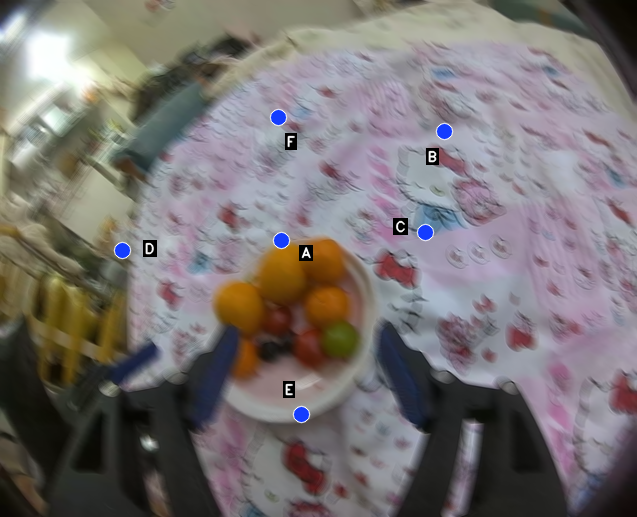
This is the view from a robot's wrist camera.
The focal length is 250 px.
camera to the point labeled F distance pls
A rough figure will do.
It's roughly 43 cm from the lens.

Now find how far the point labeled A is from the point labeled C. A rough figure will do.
It comes to 17 cm.

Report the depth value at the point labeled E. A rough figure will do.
I'd say 17 cm.

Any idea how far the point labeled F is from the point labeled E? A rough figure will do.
Roughly 49 cm in a straight line.

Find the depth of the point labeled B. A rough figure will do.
Roughly 27 cm from the viewpoint.

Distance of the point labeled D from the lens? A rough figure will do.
Looks like 154 cm.

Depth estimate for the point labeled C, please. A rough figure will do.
That's 23 cm.

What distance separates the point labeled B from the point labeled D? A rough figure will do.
~217 cm

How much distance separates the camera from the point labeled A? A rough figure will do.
30 cm from the camera.

